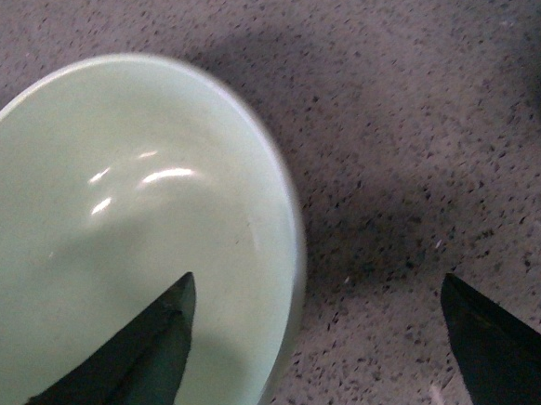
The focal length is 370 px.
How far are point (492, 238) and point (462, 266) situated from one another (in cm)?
1.4

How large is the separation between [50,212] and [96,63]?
2.83 inches

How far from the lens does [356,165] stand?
0.139 m

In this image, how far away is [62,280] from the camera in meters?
0.156

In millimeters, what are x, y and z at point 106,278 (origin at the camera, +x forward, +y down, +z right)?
(163, 33, -72)

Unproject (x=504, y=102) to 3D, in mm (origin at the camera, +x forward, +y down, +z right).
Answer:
(128, -36, 83)

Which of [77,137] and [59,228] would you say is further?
[59,228]

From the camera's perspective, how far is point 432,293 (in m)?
0.126

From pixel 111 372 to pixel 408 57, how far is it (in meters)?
0.140

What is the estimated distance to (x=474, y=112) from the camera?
130 millimetres

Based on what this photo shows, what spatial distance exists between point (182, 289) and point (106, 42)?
14.9 centimetres

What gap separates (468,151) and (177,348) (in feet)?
0.373

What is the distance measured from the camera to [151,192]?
15.4cm

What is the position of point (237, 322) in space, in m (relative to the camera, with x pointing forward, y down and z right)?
(0.142, 0.046, -0.013)

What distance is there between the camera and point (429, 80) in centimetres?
13.6

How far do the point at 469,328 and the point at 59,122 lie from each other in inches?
5.25

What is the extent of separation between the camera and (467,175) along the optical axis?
12.8 centimetres

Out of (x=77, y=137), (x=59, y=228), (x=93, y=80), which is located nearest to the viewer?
(x=93, y=80)

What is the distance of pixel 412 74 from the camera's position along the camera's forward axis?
0.138 metres

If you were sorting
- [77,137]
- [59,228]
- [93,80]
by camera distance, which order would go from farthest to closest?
[59,228] > [77,137] > [93,80]

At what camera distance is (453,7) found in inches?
5.42

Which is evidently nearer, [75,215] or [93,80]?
[93,80]
